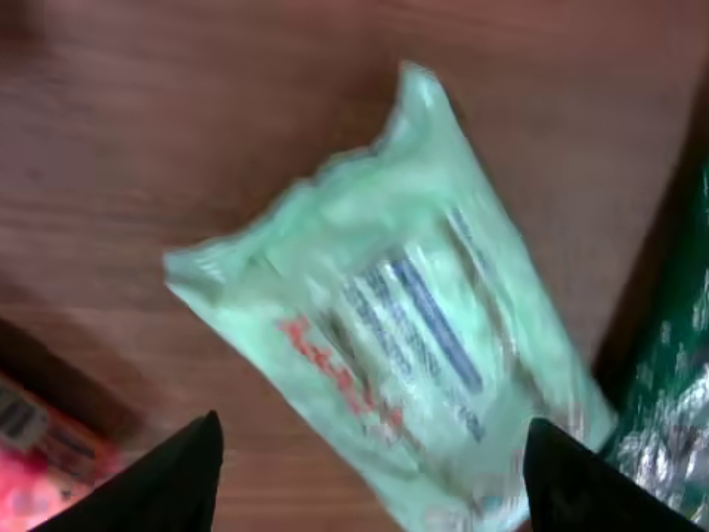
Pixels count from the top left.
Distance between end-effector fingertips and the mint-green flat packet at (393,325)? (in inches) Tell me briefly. It measures 1.2 in.
